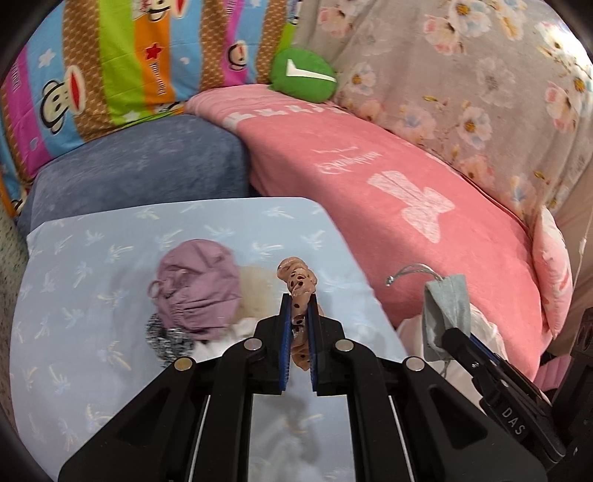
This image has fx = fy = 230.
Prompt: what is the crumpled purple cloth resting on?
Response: It's on the light blue covered table.

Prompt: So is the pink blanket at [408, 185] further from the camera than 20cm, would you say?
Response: yes

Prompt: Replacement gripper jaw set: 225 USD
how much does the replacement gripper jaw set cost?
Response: The replacement gripper jaw set costs 225 USD.

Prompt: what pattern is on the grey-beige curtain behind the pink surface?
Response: It has a floral print with large pale flowers.

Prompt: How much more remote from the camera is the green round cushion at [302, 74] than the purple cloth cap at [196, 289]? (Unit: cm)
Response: How much farther the green round cushion at [302, 74] is than the purple cloth cap at [196, 289] from the camera: 68.2cm.

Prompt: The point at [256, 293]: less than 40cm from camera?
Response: yes

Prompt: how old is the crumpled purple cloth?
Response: can't tell from a photo

